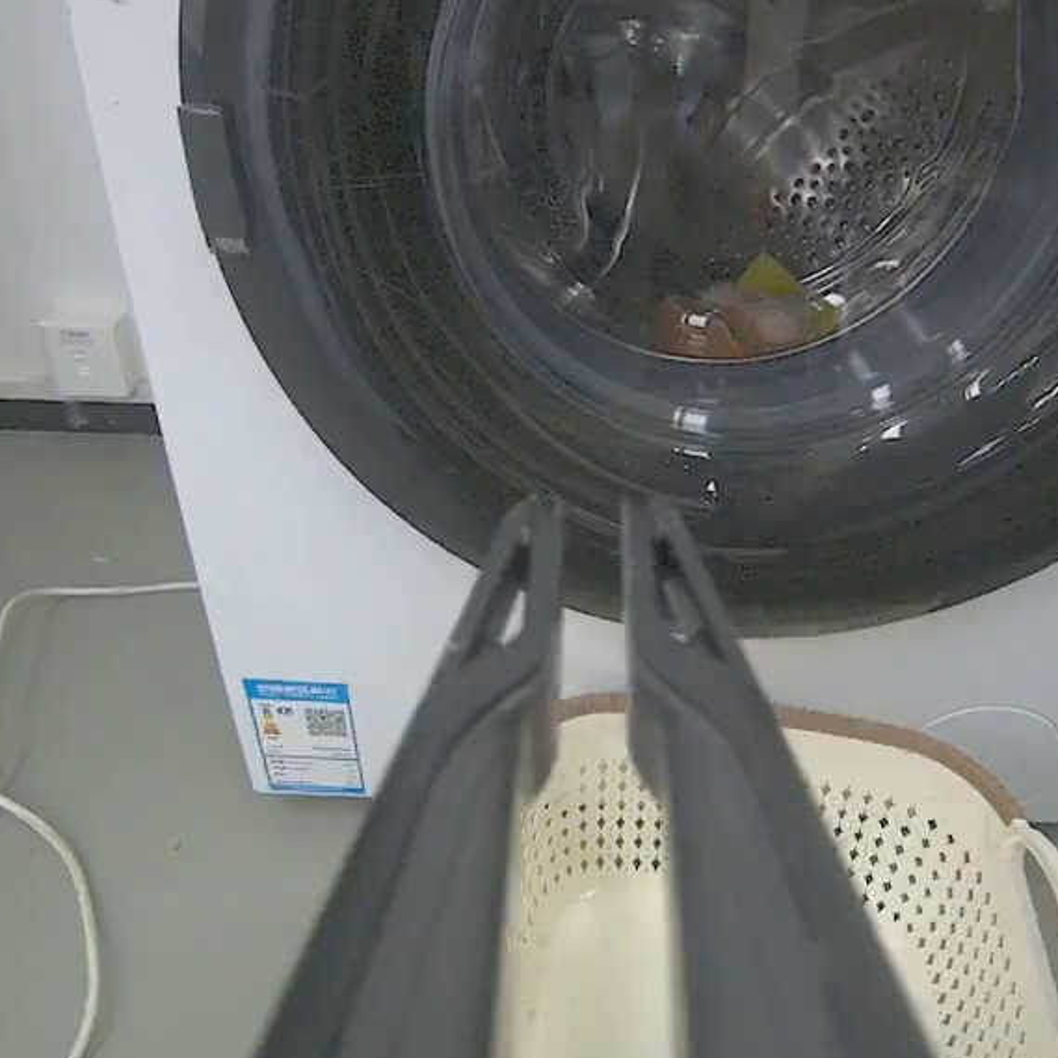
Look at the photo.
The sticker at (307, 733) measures 6.9 centimeters across.
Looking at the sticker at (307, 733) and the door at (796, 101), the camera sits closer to the door.
